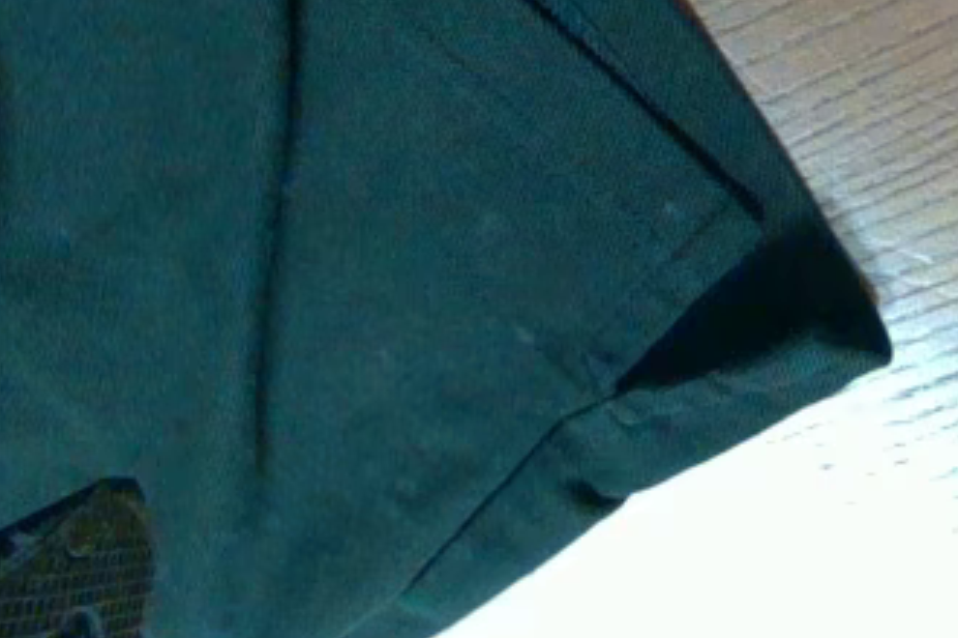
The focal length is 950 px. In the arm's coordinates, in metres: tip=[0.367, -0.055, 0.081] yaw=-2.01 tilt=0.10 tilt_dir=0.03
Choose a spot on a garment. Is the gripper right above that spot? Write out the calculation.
Garment: at (251, 189)
Where the gripper would land: (641, 245)
Gap right in the picture ≈ -0.076 m
Gap up in the picture ≈ 0.009 m
Picture right, in the arm's axes = (cos(yaw), sin(yaw)) = (cos(-2.01), sin(-2.01)) = (-0.425, -0.905)
Picture up, in the arm's axes = (-sin(yaw), cos(yaw)) = (0.905, -0.425)
Move = gap right × picture right + gap up × picture up = -0.076 × (-0.425, -0.905) + 0.009 × (0.905, -0.425) = (0.040, 0.065) m
Target = tip + move = (0.367, -0.055) + (0.040, 0.065) = (0.407, 0.010) m
Length of the move = √(0.040² + 0.065²) = 0.076 m
Lined up (within 0.02 m)? 0.076 ≥ 0.02, so no
